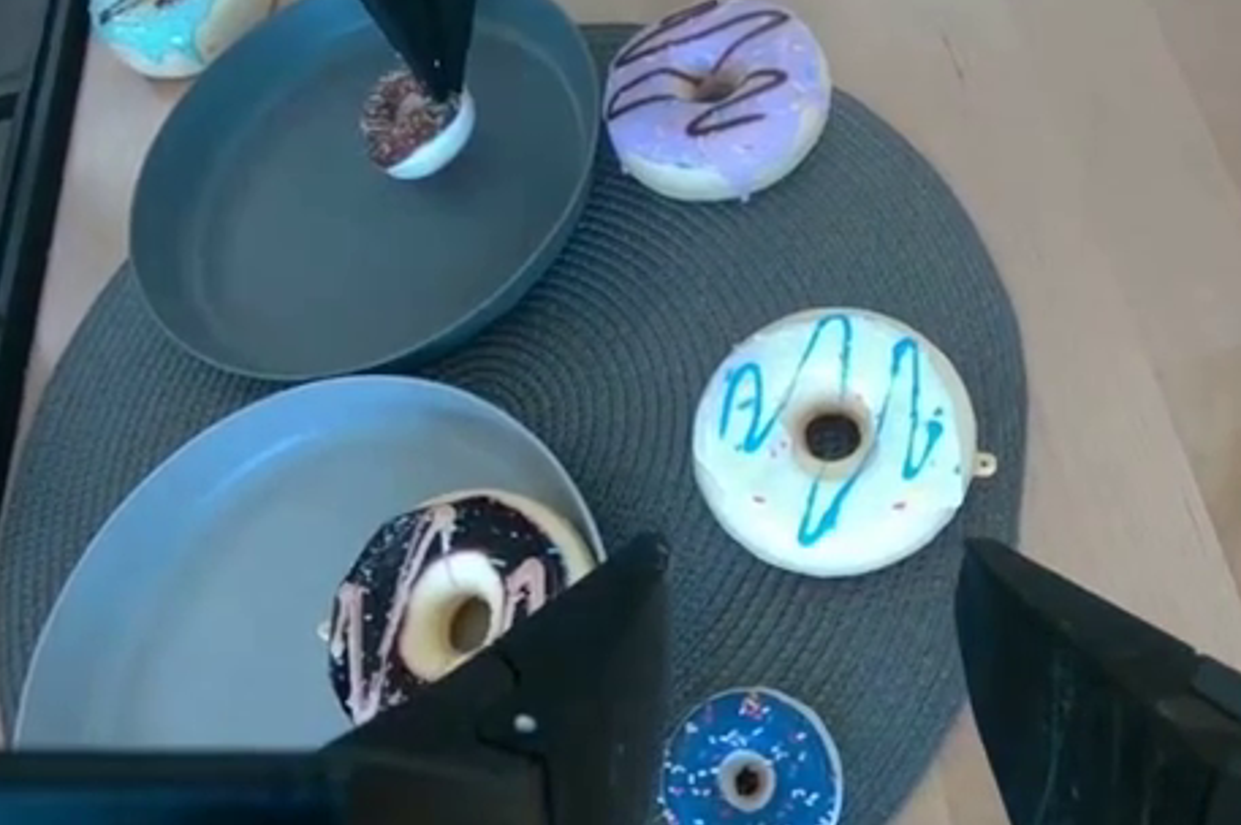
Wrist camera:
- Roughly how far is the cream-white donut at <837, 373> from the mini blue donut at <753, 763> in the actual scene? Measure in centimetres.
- ~11.3 centimetres
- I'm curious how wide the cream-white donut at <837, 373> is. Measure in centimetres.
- I'd say 8.0 centimetres.
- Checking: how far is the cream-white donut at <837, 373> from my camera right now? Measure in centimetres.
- It's roughly 26.1 centimetres from the lens.
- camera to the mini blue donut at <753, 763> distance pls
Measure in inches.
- 9.3 inches from the camera.
